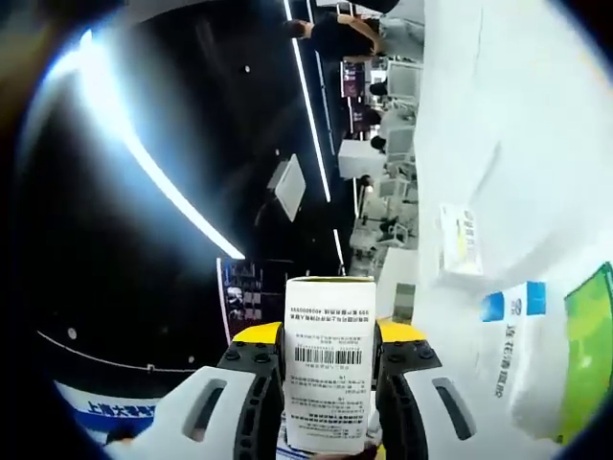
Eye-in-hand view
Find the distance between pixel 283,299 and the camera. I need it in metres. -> 0.90 m.
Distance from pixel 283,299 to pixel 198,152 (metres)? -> 2.02 m.
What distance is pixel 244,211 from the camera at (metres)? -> 2.81 m.
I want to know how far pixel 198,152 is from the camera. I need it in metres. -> 1.87 m.
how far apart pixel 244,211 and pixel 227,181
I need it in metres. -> 0.55 m.
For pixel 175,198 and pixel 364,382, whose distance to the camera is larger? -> Pixel 175,198.
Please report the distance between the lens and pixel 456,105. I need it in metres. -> 0.33 m.
